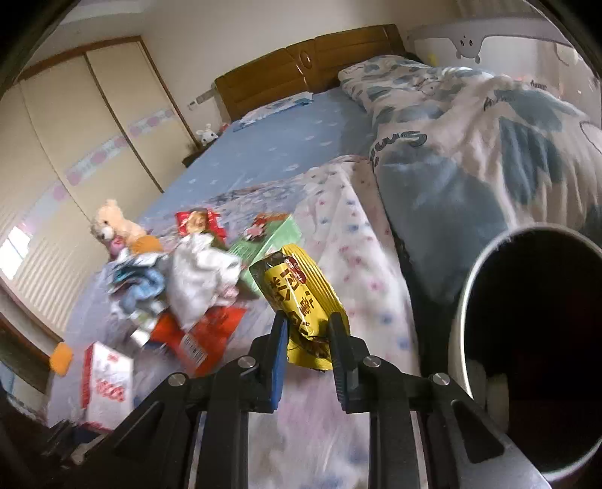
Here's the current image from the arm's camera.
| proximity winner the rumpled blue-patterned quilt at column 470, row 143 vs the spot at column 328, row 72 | the rumpled blue-patterned quilt at column 470, row 143 |
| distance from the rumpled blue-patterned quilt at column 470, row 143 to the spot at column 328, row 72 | 1.988 metres |
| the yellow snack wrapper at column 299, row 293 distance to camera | 0.114 metres |
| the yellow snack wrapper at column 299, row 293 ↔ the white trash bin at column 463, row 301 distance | 0.103 metres |
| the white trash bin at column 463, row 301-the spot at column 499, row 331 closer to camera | the white trash bin at column 463, row 301 |
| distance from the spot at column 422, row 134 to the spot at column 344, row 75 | 1.694 metres |
